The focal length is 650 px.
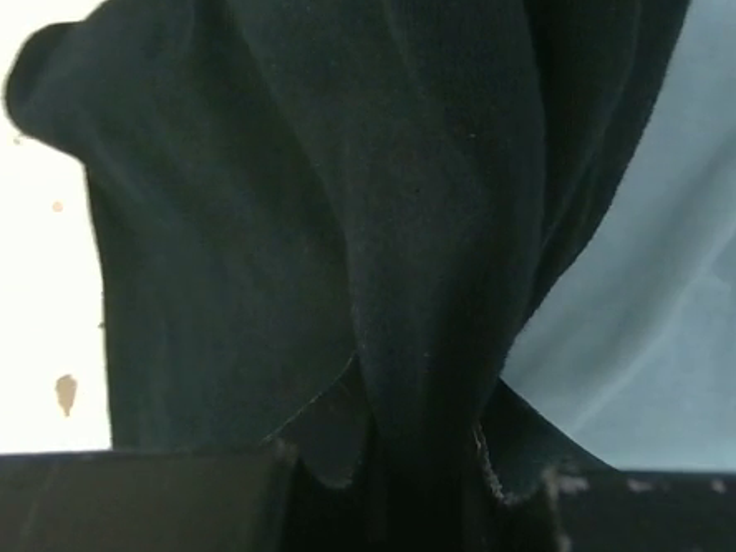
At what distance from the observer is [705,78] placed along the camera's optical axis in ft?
0.729

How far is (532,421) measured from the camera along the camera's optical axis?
0.088 m

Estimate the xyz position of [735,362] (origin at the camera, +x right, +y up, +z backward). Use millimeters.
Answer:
(147, -35, -248)

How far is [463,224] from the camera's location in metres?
0.090

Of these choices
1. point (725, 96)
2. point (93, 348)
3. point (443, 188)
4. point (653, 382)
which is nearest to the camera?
point (443, 188)

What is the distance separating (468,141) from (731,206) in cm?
17.9

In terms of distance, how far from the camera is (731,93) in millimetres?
221

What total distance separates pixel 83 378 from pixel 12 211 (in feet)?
0.291

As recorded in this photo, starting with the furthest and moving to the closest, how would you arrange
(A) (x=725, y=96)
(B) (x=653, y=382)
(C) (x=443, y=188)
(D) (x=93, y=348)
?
(D) (x=93, y=348)
(B) (x=653, y=382)
(A) (x=725, y=96)
(C) (x=443, y=188)

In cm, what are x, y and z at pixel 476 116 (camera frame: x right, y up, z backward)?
(1.5, 2.2, -8.9)

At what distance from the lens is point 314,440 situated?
83 mm

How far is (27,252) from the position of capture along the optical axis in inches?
13.17

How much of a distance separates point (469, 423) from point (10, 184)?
0.312 metres

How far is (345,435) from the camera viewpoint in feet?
0.280

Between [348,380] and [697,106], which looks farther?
[697,106]

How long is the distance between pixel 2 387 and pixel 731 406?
34.7cm

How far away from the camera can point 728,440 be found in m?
0.252

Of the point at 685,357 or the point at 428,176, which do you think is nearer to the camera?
the point at 428,176

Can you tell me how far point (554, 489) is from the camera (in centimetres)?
3.2

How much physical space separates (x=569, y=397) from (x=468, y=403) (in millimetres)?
157

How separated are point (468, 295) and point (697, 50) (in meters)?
0.188

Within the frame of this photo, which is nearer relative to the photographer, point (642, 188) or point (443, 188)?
point (443, 188)

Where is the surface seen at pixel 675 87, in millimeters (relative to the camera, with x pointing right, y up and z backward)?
(111, 68, -224)
